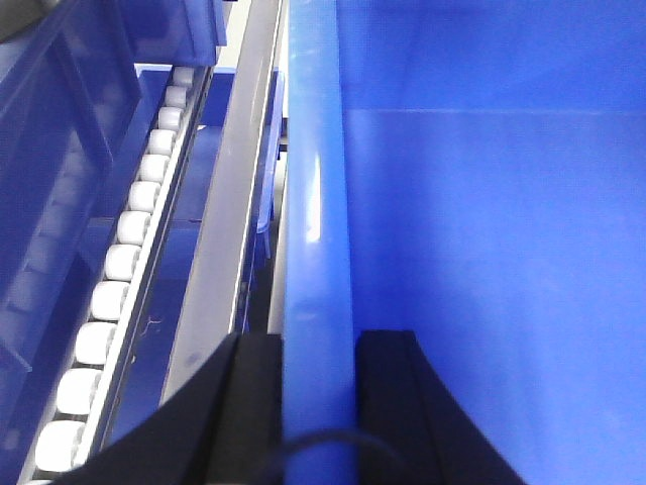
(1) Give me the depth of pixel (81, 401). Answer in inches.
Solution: Approximately 13.5 in
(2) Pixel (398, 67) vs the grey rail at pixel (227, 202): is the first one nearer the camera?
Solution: Yes
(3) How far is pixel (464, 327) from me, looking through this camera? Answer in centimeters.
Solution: Approximately 27.2 cm
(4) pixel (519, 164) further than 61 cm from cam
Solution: No
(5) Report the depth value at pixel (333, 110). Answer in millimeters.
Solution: Approximately 166 mm
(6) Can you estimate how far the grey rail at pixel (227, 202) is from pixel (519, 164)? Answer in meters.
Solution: Approximately 0.213 m
